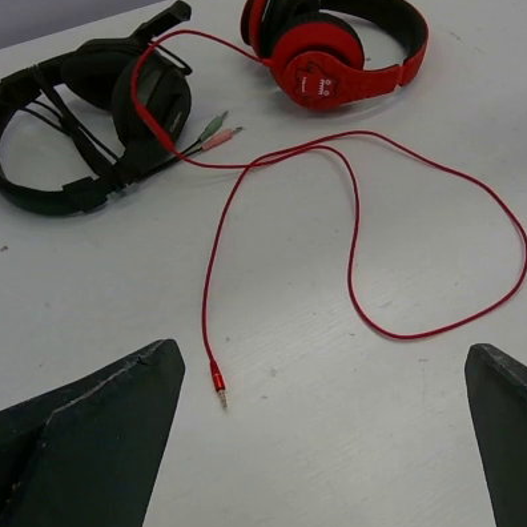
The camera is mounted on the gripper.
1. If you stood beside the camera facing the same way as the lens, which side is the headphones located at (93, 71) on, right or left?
left
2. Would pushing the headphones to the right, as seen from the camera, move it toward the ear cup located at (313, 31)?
yes
